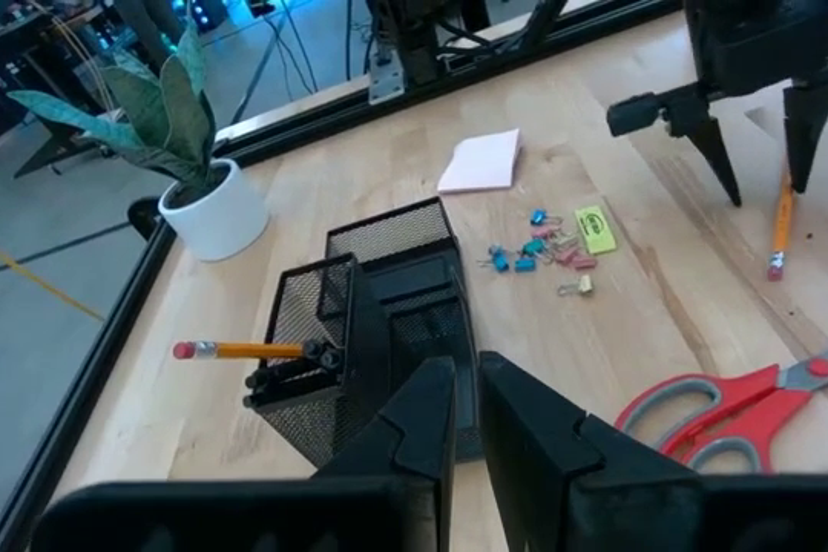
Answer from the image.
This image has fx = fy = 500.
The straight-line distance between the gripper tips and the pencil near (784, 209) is 34.0 centimeters.
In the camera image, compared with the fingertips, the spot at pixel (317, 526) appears lower.
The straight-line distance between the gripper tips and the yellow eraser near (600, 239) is 30.5 centimeters.
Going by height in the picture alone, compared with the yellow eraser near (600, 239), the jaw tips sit lower.
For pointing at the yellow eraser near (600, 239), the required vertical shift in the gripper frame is down.
